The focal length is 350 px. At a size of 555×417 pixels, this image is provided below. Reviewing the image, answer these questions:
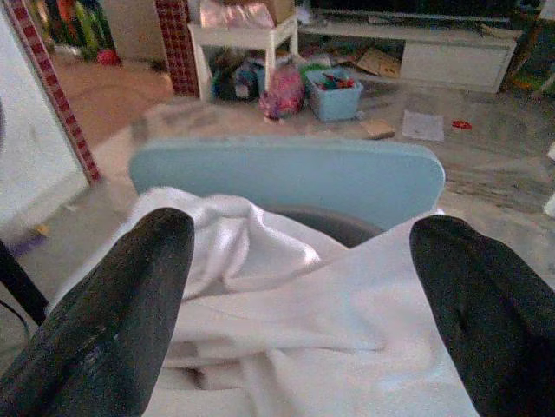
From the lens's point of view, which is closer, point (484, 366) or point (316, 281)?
point (484, 366)

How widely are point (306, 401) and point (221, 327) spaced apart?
0.220ft

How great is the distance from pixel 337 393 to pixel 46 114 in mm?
1272

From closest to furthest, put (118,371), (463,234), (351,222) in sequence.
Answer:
(118,371) < (463,234) < (351,222)

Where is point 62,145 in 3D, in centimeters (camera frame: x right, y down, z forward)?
(-73.4, -20.7, 117.2)

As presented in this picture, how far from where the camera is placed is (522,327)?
2.34 inches

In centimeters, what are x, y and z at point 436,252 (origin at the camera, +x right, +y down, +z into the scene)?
(3.8, 1.1, 8.8)

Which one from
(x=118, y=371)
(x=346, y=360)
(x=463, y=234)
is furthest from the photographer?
(x=346, y=360)

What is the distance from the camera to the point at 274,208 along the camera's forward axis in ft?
1.256

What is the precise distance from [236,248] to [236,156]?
0.441ft

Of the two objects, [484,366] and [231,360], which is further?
[231,360]

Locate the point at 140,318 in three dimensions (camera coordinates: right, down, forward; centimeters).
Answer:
(-2.7, 2.1, 6.6)

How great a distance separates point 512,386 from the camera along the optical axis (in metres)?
0.063

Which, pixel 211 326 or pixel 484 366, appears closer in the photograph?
pixel 484 366

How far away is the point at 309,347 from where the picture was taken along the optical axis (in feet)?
0.582

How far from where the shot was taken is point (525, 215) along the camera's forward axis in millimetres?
1162

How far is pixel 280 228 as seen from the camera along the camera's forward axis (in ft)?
1.083

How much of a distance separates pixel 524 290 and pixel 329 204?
330mm

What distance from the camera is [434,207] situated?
1.277ft

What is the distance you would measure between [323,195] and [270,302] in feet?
0.648

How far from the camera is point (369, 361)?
0.541 ft

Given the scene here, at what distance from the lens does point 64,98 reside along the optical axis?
1132 millimetres
